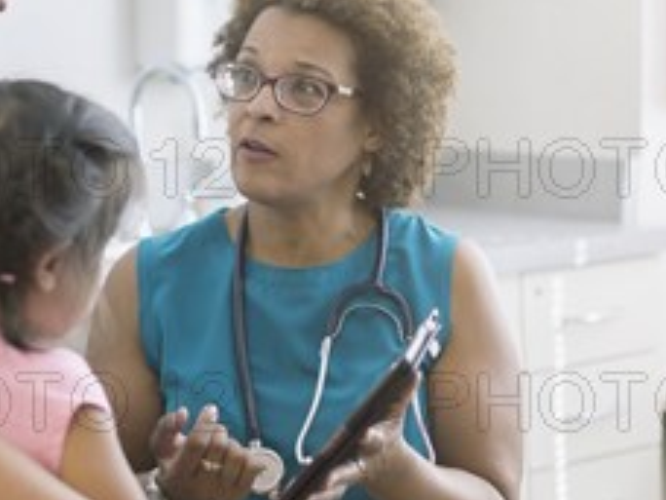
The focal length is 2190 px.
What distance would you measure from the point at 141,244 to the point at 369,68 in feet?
0.96

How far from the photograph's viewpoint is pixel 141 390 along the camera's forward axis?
2179mm

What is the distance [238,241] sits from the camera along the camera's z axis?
2208 mm

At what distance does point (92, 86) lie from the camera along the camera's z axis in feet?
11.8

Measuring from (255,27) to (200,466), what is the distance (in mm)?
525

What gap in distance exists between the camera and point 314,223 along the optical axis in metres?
2.20

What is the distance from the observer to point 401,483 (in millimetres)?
1969

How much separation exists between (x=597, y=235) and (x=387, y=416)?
1745 millimetres

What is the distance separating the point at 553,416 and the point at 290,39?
1407 mm

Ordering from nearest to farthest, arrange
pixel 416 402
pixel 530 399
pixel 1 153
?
1. pixel 1 153
2. pixel 416 402
3. pixel 530 399

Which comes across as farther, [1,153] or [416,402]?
[416,402]

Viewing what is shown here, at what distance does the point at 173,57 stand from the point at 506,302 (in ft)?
2.26

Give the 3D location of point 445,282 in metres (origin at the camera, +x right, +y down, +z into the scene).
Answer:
(0.11, 0.03, 2.15)

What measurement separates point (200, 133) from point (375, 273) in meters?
1.44

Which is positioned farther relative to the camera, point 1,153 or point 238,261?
point 238,261

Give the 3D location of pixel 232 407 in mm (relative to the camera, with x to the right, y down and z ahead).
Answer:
(-98, 153, 2126)

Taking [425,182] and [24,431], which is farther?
[425,182]

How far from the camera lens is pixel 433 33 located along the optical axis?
227 cm

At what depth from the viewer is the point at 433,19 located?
228 cm

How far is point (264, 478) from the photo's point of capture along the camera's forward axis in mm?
1996

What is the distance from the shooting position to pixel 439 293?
2.14 metres

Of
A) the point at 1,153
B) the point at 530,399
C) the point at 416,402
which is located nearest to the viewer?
the point at 1,153

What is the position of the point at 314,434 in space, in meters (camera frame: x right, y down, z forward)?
(-0.02, 0.18, 2.09)
